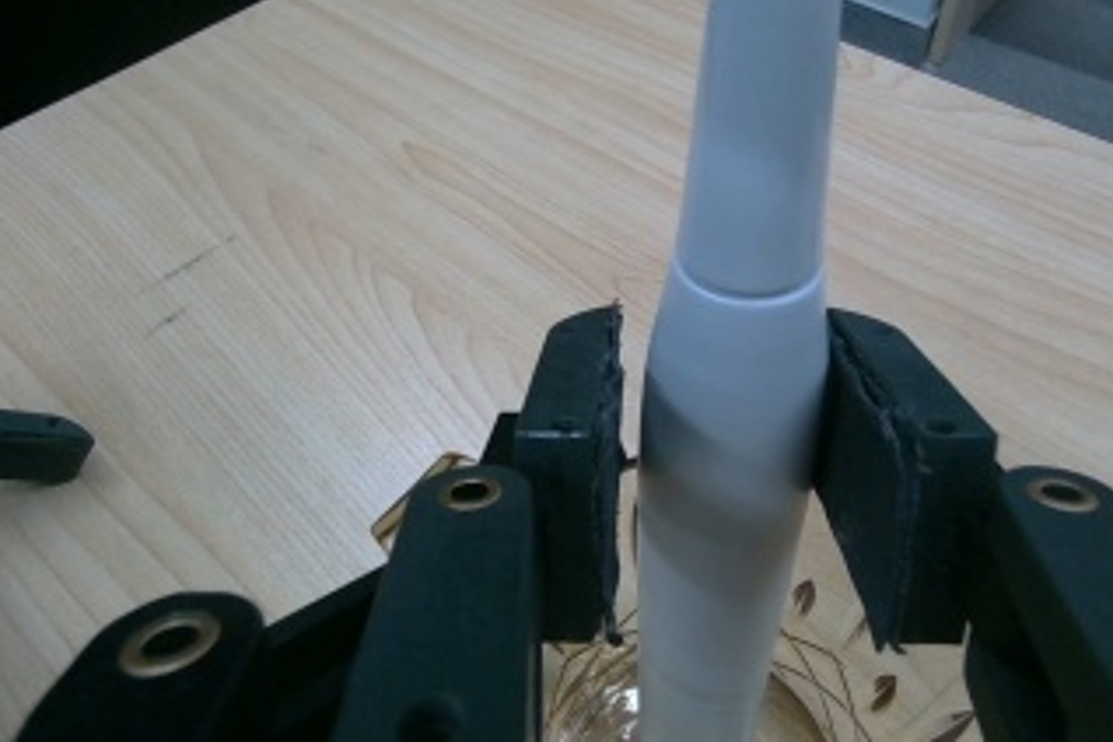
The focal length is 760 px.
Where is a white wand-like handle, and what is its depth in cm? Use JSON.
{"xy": [733, 383], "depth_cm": 8.5}
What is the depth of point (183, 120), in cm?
35.0
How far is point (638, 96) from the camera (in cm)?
35.2
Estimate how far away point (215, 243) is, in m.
0.30
